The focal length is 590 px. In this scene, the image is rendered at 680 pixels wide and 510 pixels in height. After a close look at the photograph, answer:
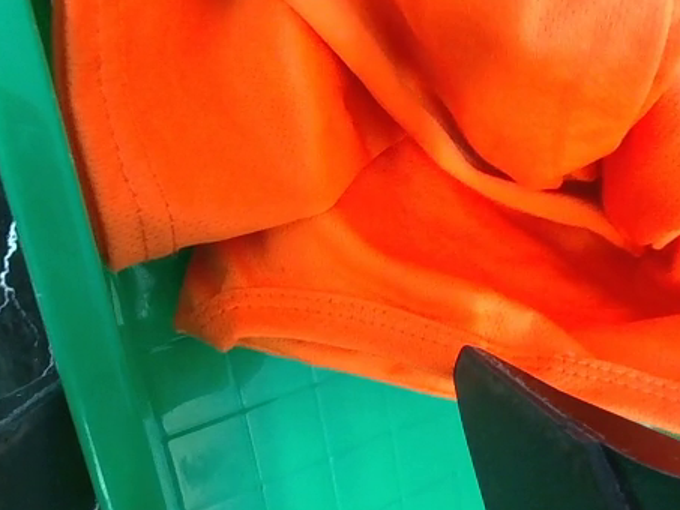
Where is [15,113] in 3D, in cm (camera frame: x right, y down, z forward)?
(-5.4, -2.4, 9.5)

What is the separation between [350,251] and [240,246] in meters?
0.029

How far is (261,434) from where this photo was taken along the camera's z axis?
183 mm

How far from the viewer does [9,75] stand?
0.094 metres

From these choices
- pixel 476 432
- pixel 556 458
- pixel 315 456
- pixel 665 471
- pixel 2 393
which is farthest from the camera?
pixel 315 456

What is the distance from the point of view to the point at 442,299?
0.151 meters

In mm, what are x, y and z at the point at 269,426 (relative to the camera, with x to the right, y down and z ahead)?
(-23, 55, 184)

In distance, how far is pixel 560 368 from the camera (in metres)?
0.148

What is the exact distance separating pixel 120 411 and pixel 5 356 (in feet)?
0.271

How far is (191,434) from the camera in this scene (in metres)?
0.170

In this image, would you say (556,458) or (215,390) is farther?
(215,390)

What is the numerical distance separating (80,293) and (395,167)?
9.4 centimetres

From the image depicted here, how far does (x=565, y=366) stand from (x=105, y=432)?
0.108 meters

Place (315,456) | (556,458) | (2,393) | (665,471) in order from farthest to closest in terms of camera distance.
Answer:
(315,456)
(2,393)
(556,458)
(665,471)

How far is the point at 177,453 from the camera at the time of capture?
0.168 metres

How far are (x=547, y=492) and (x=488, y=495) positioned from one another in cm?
3.1

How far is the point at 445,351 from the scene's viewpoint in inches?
5.82

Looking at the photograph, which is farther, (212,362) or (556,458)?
(212,362)

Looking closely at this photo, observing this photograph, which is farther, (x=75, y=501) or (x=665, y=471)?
(x=75, y=501)

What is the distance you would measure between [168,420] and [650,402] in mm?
126

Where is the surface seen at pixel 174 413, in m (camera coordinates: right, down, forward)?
(-0.048, 0.046, 0.166)

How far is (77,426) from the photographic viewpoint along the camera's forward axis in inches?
4.05

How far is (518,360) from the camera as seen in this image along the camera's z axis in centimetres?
14.9
